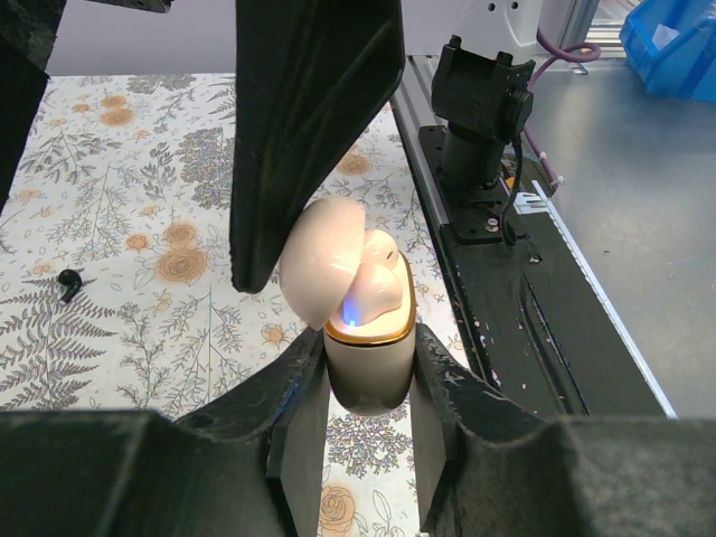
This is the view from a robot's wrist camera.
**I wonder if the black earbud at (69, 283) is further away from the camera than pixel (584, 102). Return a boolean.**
false

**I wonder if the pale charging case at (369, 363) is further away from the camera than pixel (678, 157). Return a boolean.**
false

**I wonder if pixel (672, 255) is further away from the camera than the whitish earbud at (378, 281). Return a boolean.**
true

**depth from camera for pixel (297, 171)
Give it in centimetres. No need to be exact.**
Somewhere near 12 cm.

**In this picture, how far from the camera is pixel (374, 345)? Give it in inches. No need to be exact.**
Estimated at 4 in.

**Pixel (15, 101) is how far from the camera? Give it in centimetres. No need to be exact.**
Approximately 15 cm.

